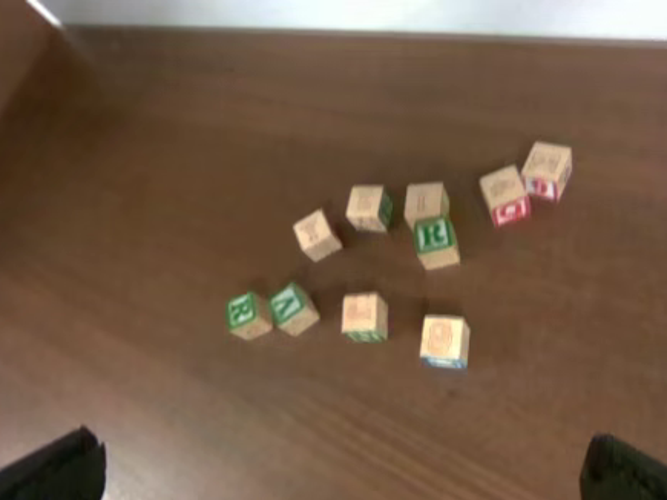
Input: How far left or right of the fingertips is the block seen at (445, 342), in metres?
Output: To be in line with the block seen at (445, 342), the fingertips should slide 0.075 metres to the right.
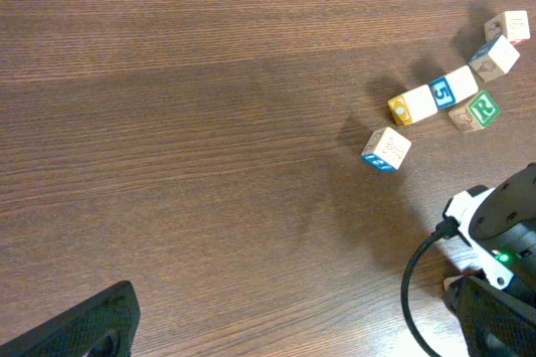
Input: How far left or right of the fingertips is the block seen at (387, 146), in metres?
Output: To be in line with the block seen at (387, 146), the fingertips should slide 0.083 metres to the right.
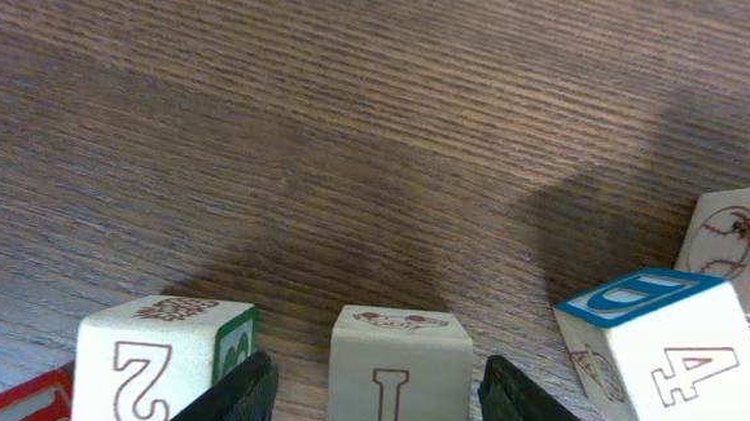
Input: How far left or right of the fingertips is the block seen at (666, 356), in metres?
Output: To be in line with the block seen at (666, 356), the fingertips should slide 0.061 metres to the right.
